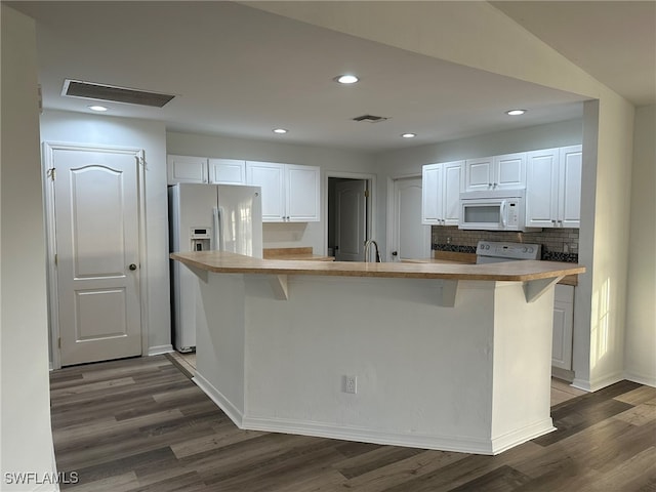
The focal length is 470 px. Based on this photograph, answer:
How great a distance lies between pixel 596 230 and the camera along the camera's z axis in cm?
367

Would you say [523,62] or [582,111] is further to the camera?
[582,111]

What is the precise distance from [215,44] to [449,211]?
3.43 metres

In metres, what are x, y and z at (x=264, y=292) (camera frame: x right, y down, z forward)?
(-0.40, 0.29, 2.94)

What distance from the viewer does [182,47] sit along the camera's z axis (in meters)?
2.48

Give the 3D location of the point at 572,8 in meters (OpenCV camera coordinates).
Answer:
(1.39, -1.35, 2.64)

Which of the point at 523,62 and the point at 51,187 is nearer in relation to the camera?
the point at 523,62

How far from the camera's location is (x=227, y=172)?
16.8ft

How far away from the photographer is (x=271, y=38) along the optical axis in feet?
7.72

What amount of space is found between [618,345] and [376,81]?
3100 millimetres

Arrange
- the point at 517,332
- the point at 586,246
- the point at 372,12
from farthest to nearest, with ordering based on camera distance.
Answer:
1. the point at 586,246
2. the point at 517,332
3. the point at 372,12

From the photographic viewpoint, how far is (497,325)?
2.69 meters

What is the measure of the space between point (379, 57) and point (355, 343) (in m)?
1.67

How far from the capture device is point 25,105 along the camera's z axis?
6.87 ft

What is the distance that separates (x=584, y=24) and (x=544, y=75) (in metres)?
0.43

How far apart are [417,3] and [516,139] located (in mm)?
2758

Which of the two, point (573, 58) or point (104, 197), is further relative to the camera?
point (104, 197)

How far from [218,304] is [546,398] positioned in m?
2.31

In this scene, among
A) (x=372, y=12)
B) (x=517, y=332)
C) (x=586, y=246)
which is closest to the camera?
(x=372, y=12)

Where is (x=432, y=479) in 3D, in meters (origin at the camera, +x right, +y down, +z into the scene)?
(0.55, 1.23, 2.45)

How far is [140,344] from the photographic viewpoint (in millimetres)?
4551

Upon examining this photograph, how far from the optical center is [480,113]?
4.04 meters

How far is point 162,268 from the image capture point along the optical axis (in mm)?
4633
